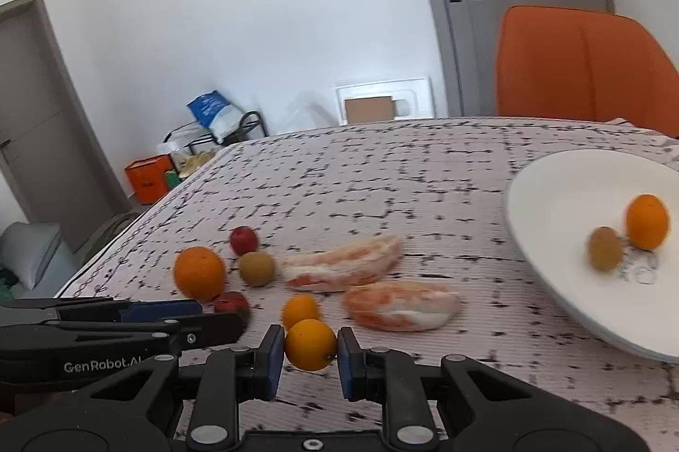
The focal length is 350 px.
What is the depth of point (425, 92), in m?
1.448
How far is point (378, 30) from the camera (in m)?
1.362
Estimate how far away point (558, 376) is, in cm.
13.4
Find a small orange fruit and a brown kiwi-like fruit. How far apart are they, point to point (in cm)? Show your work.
Small orange fruit: at (309, 343), depth ≈ 12.8 cm
Brown kiwi-like fruit: at (604, 246), depth ≈ 15.8 cm
Offset across the image ≈ 18.2 cm
Depth offset = 15.8 - 12.8 = 3.0 cm
Total distance = √(offset across the image² + depth offset²) = √(18.2² + 3.0²) = 18.4 cm
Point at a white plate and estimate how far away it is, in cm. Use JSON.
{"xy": [565, 195], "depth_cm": 21.0}
